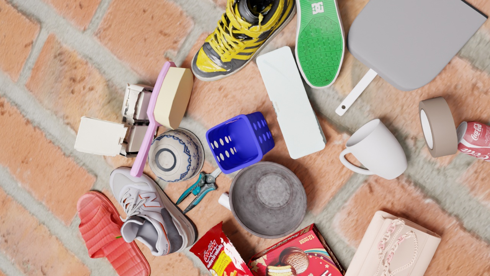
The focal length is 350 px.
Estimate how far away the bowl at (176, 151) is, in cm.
72.0
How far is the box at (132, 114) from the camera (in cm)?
67.0
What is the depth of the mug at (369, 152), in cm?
61.2
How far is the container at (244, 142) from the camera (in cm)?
64.2
